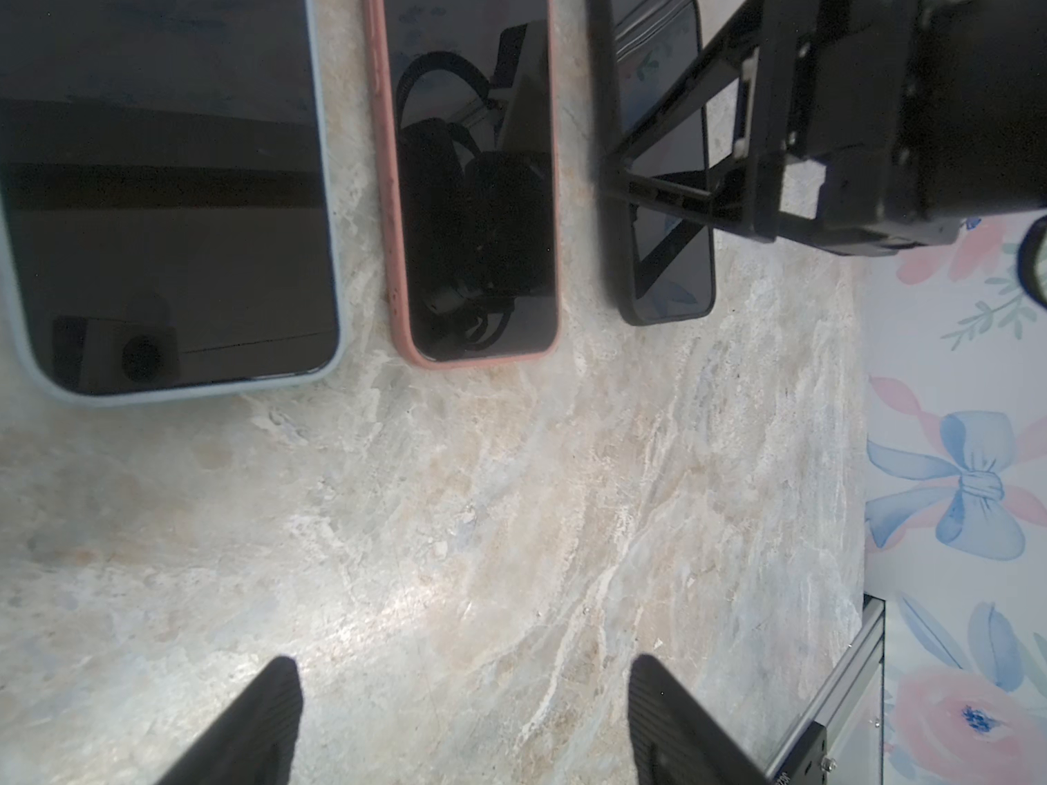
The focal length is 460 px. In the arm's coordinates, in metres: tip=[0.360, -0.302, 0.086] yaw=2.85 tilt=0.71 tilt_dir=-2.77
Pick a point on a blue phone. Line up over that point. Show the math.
Blue phone: at (156, 190)
Spot straight below the gripper: (335, 568)
Gap right in the picture ~ -0.047 m
Gap up in the picture ~ 0.100 m
Picture right, in the arm's axes = (cos(yaw), sin(yaw)) = (cos(2.85), sin(2.85)) = (-0.958, 0.287)
Picture up, in the arm's axes = (-sin(yaw), cos(yaw)) = (-0.287, -0.958)
Move = gap right * picture right + gap up * picture up = -0.047 * (-0.958, 0.287) + 0.100 * (-0.287, -0.958) = (0.016, -0.109) m
Target = tip + move = (0.360, -0.302) + (0.016, -0.109) = (0.376, -0.411) m
Length of the move = sqrt(0.016**2 + (-0.109)**2) = 0.110 m
Lined up to begin with (within 0.02 m)? 0.110 >= 0.02, so no
